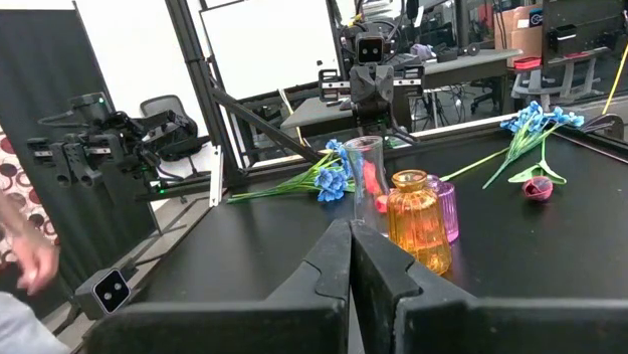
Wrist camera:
How far does the spot at pixel column 517, row 272 lie from the point of view of this shot?
about 12.8 in
Which is nearer in depth, the spot at pixel column 1, row 135 or the spot at pixel column 216, row 221?
the spot at pixel column 216, row 221
Estimate the camera's range to the spot at pixel column 374, row 315.
about 2.9 in
Estimate the camera's range to the spot at pixel column 142, row 219.
about 105.2 in
